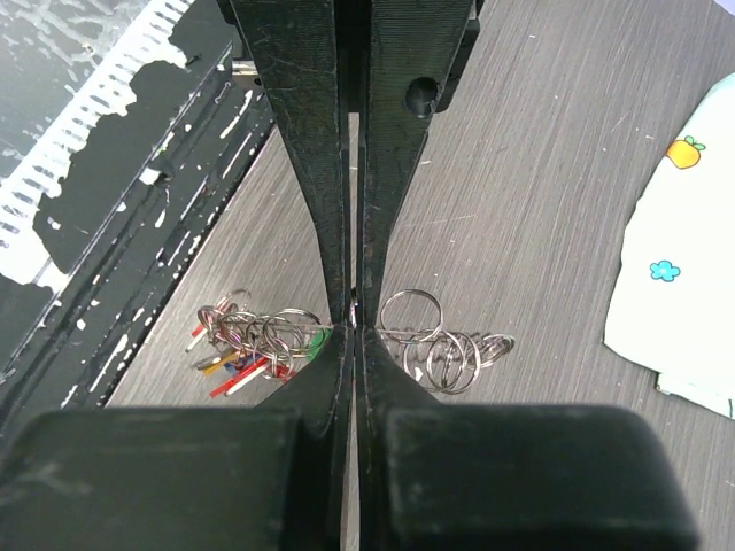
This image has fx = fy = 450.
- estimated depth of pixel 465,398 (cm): 36.5
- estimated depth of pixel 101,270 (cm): 30.8
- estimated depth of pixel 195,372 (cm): 31.3
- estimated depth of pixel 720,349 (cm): 43.6
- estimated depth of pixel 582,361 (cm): 40.2
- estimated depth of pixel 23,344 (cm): 28.6
